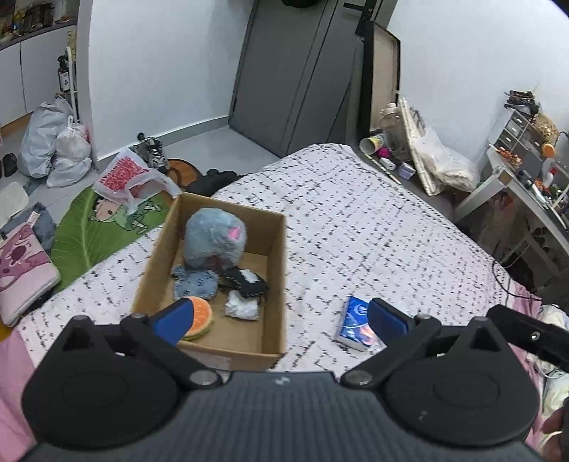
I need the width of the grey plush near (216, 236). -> 8.0 cm
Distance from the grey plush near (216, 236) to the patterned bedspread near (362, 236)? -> 31.1 cm
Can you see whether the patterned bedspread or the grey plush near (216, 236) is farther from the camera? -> The patterned bedspread
